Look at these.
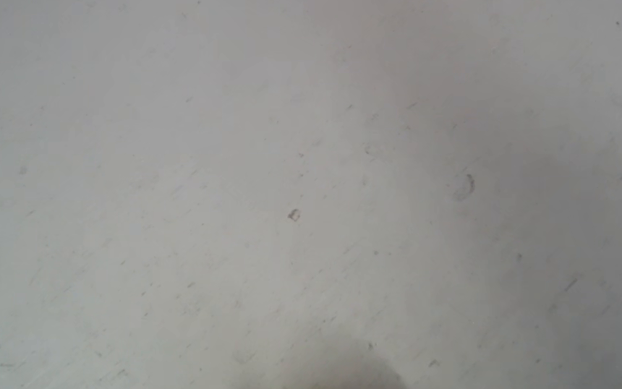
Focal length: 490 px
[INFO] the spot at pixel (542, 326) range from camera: 13.2 centimetres
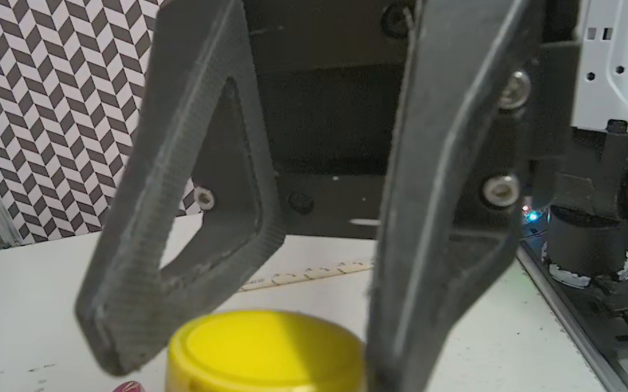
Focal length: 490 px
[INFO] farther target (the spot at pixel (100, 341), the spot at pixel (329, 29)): the spot at pixel (329, 29)
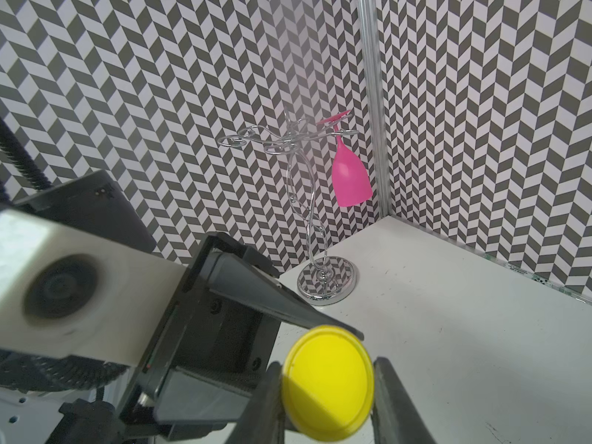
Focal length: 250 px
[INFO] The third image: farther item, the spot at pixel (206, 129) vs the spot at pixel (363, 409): the spot at pixel (206, 129)
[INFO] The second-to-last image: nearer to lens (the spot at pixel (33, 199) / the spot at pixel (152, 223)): the spot at pixel (152, 223)
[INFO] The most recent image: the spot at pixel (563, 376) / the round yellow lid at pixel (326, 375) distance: 46.6 centimetres
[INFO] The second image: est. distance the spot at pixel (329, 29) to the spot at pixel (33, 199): 78.2 centimetres
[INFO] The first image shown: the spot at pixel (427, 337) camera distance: 13.1 centimetres
